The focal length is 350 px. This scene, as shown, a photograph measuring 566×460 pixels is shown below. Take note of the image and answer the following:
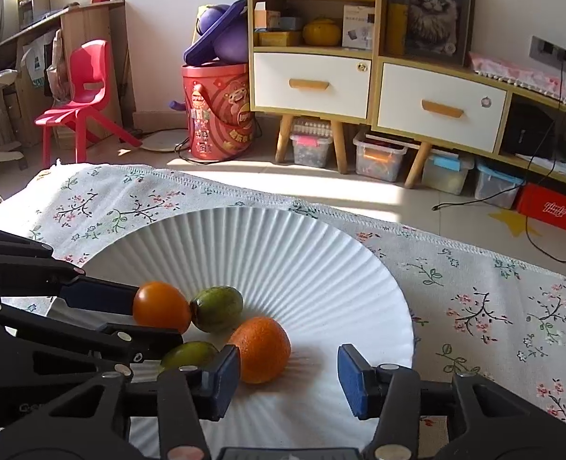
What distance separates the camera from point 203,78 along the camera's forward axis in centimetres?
108.1

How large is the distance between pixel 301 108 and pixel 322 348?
968 millimetres

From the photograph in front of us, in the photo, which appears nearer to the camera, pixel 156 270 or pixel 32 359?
pixel 32 359

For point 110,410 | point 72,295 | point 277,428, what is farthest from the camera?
point 72,295

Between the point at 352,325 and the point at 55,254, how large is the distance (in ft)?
0.892

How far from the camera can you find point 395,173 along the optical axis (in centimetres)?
108.4

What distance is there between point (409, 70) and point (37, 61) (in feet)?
5.748

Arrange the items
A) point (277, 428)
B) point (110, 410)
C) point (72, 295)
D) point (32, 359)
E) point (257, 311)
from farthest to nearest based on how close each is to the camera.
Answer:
point (257, 311) → point (72, 295) → point (277, 428) → point (32, 359) → point (110, 410)

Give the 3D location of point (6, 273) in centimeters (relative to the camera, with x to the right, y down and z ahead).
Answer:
(-13.2, 1.6, 12.8)

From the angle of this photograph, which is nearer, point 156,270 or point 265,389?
point 265,389

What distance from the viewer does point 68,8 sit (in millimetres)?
1074

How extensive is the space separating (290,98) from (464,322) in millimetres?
945

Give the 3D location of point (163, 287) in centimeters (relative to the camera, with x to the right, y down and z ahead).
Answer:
(-6.8, 3.1, 18.8)

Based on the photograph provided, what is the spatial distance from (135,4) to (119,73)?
374mm

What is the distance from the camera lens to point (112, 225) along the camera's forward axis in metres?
0.318

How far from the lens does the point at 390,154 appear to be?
106.2 centimetres

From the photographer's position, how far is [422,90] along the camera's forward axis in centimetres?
87.4

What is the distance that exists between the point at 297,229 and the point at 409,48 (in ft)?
3.485

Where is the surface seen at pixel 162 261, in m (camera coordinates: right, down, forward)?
(-0.085, 0.021, 0.237)

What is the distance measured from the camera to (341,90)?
97.0 centimetres

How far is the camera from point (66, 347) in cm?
11.1

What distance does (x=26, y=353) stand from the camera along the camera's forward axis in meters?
0.086

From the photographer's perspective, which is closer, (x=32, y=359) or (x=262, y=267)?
(x=32, y=359)
